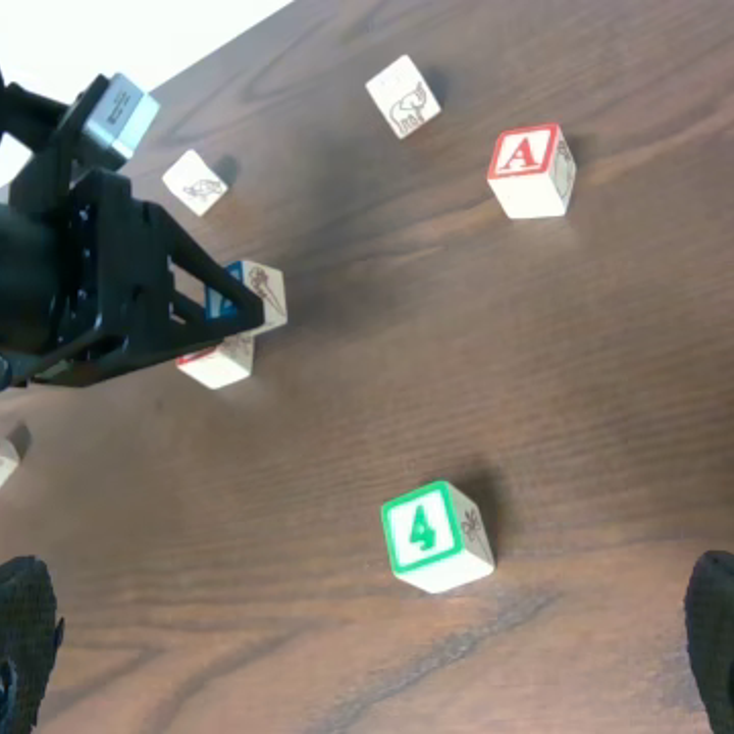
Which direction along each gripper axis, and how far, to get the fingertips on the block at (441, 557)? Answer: right: 2.8 cm, down: 9.0 cm, forward: 11.5 cm
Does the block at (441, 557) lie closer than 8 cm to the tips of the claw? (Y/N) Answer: N
